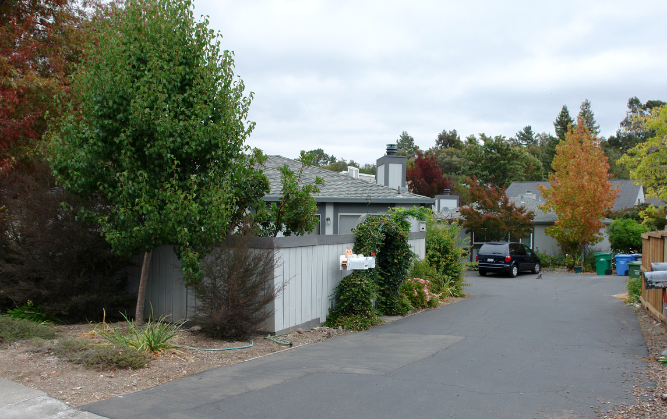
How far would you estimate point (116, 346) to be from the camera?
672 centimetres

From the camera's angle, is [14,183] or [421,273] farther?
[421,273]

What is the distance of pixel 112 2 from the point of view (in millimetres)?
12469

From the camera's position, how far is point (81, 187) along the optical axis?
8.23 meters

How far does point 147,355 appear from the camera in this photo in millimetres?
6754

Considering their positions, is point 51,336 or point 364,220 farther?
point 364,220

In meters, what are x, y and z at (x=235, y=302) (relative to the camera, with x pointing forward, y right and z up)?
(7.99, -1.55, -1.49)

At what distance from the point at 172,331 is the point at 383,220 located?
5.29 meters

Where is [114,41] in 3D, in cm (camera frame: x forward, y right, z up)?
(798, -347, 266)

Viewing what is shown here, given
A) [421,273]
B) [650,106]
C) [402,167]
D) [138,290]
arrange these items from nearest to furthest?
[138,290] < [421,273] < [402,167] < [650,106]

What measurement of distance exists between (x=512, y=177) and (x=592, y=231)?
941 inches

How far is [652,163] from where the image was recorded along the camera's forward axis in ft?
68.5

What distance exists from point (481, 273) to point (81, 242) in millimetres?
18688

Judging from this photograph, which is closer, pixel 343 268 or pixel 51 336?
pixel 51 336

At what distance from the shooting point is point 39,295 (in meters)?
8.98

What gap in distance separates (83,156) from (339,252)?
16.7 feet

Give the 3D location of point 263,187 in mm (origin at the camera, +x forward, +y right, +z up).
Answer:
(9539, -1326, 414)

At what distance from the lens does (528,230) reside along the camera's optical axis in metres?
26.9

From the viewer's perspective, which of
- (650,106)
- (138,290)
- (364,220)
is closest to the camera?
(138,290)

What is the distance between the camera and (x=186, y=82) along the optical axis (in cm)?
828

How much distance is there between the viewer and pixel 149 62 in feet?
25.4

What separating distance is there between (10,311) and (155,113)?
479cm

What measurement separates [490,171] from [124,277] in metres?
43.3
